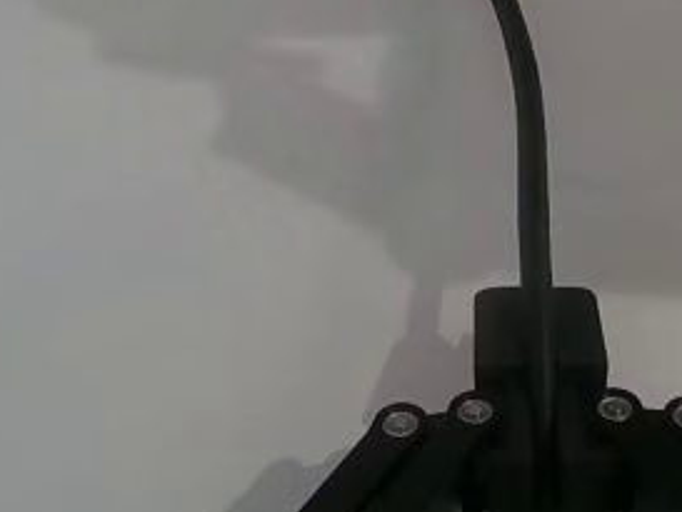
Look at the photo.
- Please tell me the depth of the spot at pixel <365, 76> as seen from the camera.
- 21.7 cm.
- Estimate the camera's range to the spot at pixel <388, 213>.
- 20.5 cm.
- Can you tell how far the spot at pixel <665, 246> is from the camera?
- 19.4 cm.
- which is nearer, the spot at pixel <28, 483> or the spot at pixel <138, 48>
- The spot at pixel <28, 483>.
